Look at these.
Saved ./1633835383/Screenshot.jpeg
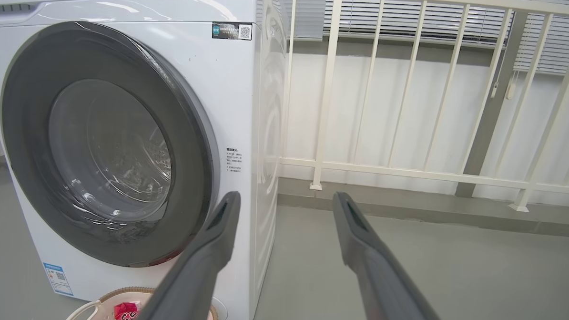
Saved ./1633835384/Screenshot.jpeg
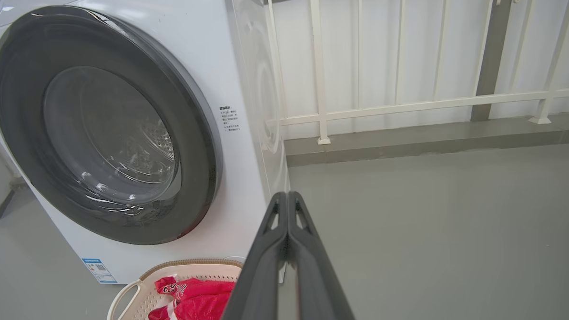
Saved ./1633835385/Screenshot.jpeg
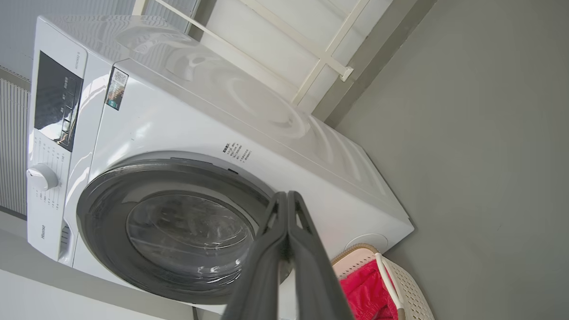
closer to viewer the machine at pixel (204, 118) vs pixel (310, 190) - The machine at pixel (204, 118)
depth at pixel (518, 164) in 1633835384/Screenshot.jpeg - 94.8 cm
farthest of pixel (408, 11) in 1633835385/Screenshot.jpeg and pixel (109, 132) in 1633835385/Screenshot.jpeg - Pixel (408, 11) in 1633835385/Screenshot.jpeg
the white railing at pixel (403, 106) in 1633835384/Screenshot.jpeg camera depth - 119.3 cm
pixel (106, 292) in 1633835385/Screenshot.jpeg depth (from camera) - 139.2 cm
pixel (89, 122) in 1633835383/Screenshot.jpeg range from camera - 49.7 cm
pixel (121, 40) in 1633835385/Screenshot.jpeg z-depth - 41.8 cm
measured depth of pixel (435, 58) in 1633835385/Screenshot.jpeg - 76.8 cm
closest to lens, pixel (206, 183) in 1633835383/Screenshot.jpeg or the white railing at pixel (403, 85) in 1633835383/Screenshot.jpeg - Pixel (206, 183) in 1633835383/Screenshot.jpeg
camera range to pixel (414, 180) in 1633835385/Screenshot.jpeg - 63.1 cm
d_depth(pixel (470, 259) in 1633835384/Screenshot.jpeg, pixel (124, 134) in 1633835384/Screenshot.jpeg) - 9.1 cm
